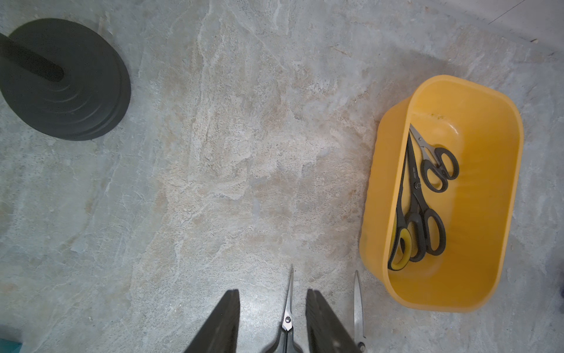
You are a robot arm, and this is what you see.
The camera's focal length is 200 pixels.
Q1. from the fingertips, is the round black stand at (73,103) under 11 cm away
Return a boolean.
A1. False

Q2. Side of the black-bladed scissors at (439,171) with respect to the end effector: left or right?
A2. Right.

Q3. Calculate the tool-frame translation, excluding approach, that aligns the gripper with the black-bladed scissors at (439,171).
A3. 0.232 m right; 0.024 m down.

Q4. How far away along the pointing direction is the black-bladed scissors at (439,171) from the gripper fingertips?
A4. 0.194 m.

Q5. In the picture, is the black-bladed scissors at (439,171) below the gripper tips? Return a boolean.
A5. False.

